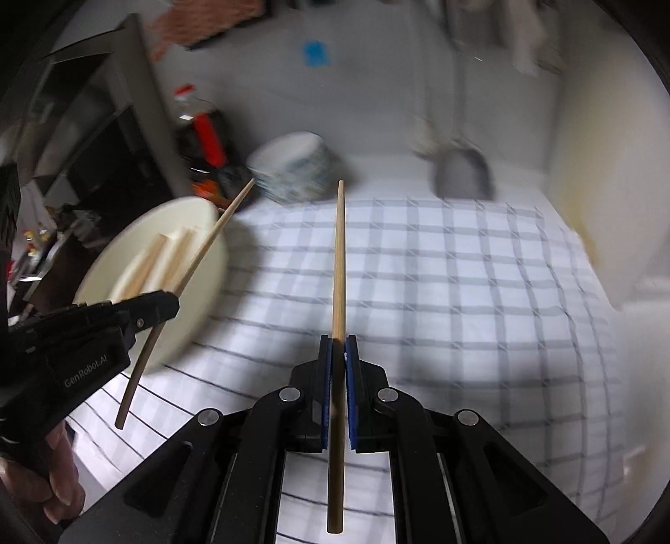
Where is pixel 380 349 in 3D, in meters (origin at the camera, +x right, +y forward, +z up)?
(0.041, 0.234, -0.059)

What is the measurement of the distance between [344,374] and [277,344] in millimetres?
159

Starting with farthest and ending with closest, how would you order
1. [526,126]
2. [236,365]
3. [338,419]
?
1. [526,126]
2. [236,365]
3. [338,419]

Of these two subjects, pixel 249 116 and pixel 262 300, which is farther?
pixel 249 116

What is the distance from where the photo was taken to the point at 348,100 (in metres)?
0.34

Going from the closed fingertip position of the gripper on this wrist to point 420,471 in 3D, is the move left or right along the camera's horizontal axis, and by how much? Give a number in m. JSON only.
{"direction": "right", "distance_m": 0.019}

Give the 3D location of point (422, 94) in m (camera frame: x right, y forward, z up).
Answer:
(0.133, 0.302, 0.297)

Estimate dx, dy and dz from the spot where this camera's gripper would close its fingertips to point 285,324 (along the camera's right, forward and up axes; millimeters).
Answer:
(-55, 140, -5)

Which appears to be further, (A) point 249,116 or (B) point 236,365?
(A) point 249,116

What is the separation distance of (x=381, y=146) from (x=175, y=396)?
1.567 feet

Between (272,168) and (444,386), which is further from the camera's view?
(272,168)

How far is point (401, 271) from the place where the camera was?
0.29 metres

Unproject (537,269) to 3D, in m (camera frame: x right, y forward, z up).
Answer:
(0.252, 0.250, 0.021)

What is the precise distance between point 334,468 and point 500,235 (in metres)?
0.33

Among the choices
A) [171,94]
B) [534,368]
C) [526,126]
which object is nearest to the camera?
[534,368]

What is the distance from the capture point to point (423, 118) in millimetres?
330

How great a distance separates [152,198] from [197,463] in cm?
59.8

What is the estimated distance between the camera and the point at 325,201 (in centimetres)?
38.0

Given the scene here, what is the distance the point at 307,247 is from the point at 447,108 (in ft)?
1.03

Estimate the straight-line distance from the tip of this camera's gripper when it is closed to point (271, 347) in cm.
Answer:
14.5

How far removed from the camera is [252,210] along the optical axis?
431mm

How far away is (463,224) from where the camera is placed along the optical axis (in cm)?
30.5

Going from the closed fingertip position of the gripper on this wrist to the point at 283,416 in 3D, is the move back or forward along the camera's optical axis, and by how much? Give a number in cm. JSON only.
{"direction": "back", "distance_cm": 5.8}

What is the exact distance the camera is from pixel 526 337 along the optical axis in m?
0.20

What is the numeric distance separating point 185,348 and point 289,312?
139 millimetres

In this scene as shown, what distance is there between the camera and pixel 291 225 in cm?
36.2

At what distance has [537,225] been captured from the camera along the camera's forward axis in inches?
10.74
